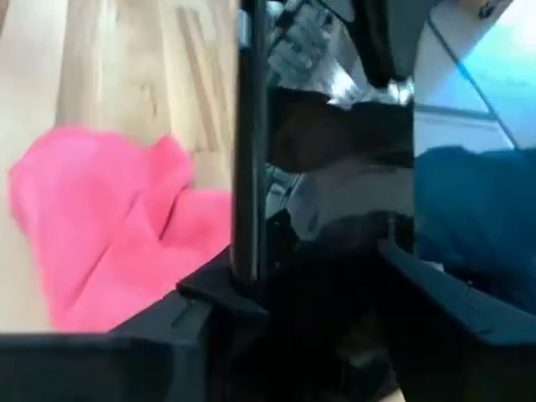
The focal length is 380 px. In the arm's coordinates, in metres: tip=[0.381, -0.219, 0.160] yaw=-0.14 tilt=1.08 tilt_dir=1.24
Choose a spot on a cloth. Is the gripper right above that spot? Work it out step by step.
Cloth: pixel (101, 227)
Spot straight below the gripper: (313, 262)
Gap right in the picture ≈ -0.088 m
Gap up in the picture ≈ 0.097 m
Picture right, in the arm's axes = (cos(yaw), sin(yaw)) = (cos(-0.14), sin(-0.14)) = (0.990, -0.140)
Picture up, in the arm's axes = (-sin(yaw), cos(yaw)) = (0.140, 0.990)
Move = gap right · picture right + gap up · picture up = -0.088 · (0.990, -0.140) + 0.097 · (0.140, 0.990) = (-0.074, 0.108) m
Goal = tip + move = (0.381, -0.219) + (-0.074, 0.108) = (0.307, -0.111) m
Length of the move = √((-0.074)² + 0.108²) = 0.131 m
Lined up (within 0.02 m)? 0.131 ≥ 0.02, so no
